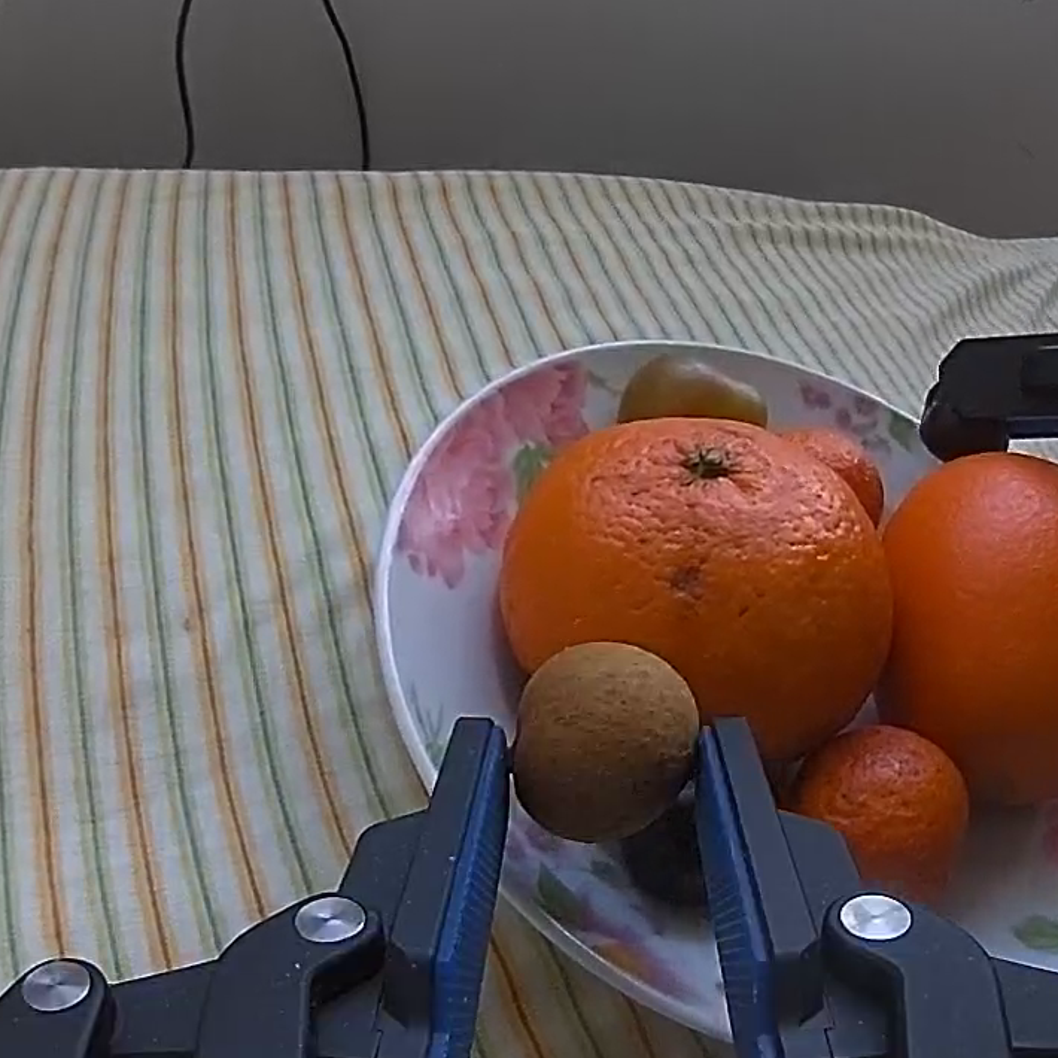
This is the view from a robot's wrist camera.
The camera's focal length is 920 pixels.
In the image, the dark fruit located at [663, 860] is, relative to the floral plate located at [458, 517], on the right.
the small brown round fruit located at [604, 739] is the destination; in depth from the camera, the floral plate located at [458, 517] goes closer
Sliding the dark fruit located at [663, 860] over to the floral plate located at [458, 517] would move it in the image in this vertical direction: up.
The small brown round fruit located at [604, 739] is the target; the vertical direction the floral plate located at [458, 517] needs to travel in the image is down.
